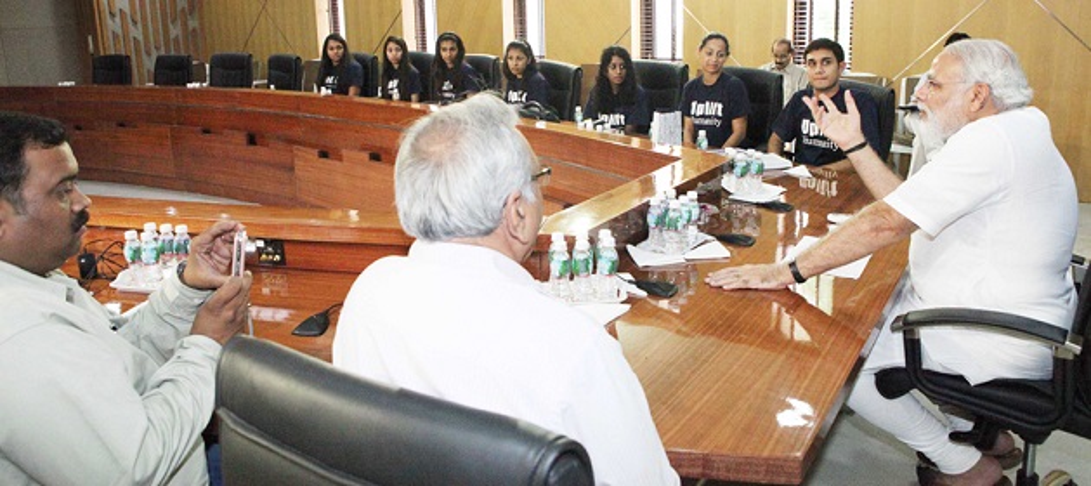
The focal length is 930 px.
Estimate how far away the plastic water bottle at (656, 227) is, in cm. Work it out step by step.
Edge pixels: (657, 196), (652, 250)
Actual span ≈ 14.4 cm
Apparent span = √((657 - 652)² + (250 - 196)²) = 54 px
Depth = focal length · actual span / apparent span = 930 · 14.4 / 54 = 248.0 cm
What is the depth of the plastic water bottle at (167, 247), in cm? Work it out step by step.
Edge pixels: (166, 223), (166, 266)
Actual span ≈ 11.3 cm
Apparent span = 266 - 223 = 43 px
Depth = focal length · actual span / apparent span = 930 · 11.3 / 43 = 244.4 cm
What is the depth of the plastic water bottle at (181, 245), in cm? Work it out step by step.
Edge pixels: (182, 224), (180, 261)
Actual span ≈ 10.1 cm
Apparent span = √((182 - 180)² + (261 - 224)²) = 37 px
Depth = focal length · actual span / apparent span = 930 · 10.1 / 37 = 253.9 cm
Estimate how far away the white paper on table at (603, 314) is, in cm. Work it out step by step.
Edge pixels: (574, 306), (631, 306)
Actual span ≈ 12.3 cm
Apparent span = 631 - 574 = 57 px
Depth = focal length · actual span / apparent span = 930 · 12.3 / 57 = 200.7 cm
